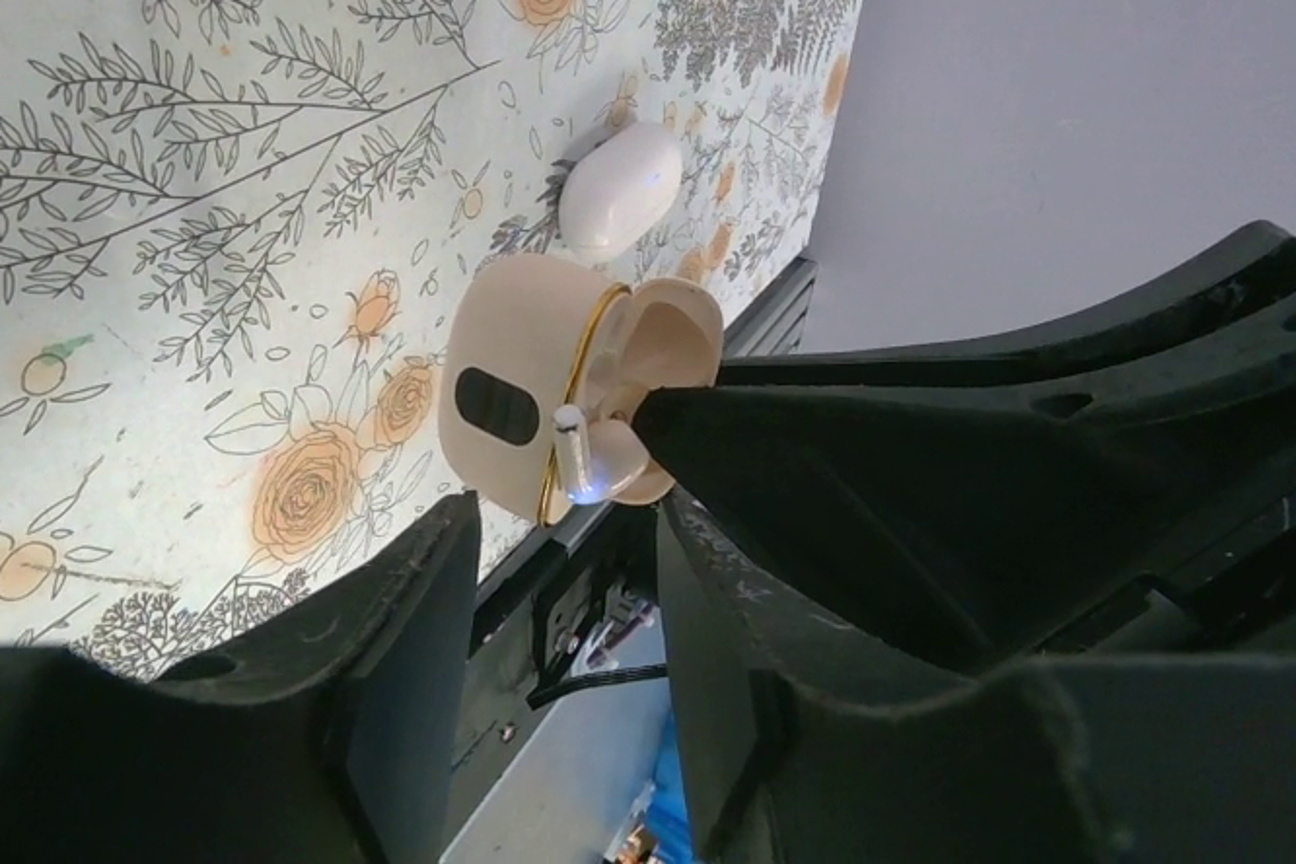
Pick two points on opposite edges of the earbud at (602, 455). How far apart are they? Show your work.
Actual span ≈ 1.5 cm
Endpoints: (600, 420), (605, 498)
Span in the image = √((605 − 600)² + (498 − 420)²) = 78 px
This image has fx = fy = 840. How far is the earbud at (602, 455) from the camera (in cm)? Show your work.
Distance = focal length × actual span ÷ span in the image = 840 × 1.5 ÷ 78 = 16.2 cm
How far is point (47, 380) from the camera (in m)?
0.157
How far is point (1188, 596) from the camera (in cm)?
12.8
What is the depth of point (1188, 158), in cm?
52.5
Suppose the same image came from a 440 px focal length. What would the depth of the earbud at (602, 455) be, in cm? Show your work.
Distance = focal length × actual span ÷ span in the image = 440 × 1.5 ÷ 78 = 8.5 cm
